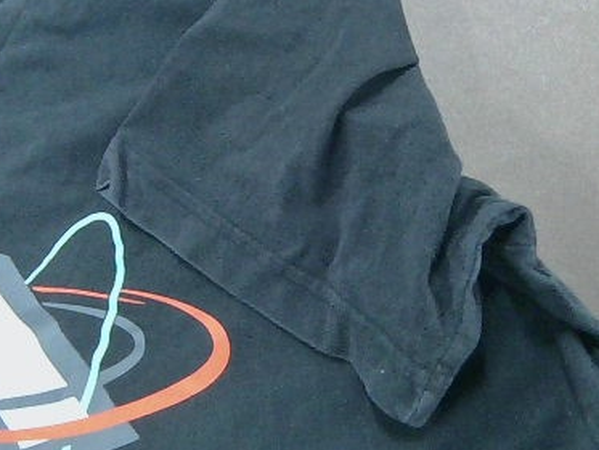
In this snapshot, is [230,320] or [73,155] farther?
[73,155]

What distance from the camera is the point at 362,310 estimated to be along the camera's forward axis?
0.906ft

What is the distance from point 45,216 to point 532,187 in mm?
219

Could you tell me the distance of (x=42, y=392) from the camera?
1.095ft

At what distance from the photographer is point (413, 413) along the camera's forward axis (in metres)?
0.260

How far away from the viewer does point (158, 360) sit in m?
0.318

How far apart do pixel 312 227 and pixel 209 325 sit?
0.063 m

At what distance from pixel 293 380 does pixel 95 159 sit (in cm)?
14.1

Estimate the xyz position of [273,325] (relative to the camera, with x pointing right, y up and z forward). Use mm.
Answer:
(-11, -41, 303)

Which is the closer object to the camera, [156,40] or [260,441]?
[260,441]

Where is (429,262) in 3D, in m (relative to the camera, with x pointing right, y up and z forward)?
(0.045, -0.013, 0.254)

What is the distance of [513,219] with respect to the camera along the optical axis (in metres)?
0.246

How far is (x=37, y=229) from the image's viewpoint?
351mm

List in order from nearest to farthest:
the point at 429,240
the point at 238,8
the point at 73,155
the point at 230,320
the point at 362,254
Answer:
the point at 429,240 < the point at 362,254 < the point at 230,320 < the point at 238,8 < the point at 73,155

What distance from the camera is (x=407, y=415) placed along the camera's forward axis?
0.855 feet

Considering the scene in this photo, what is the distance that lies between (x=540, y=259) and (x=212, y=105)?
0.502ft

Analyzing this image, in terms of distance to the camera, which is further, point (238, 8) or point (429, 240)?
point (238, 8)

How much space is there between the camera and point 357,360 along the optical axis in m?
0.279

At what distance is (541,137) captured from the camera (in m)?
0.286

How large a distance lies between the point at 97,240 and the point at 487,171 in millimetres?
176

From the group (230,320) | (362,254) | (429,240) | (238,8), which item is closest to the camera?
(429,240)

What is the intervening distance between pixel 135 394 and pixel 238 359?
0.163 ft

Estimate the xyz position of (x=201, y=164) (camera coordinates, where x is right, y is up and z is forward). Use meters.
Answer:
(-0.043, 0.026, 0.324)
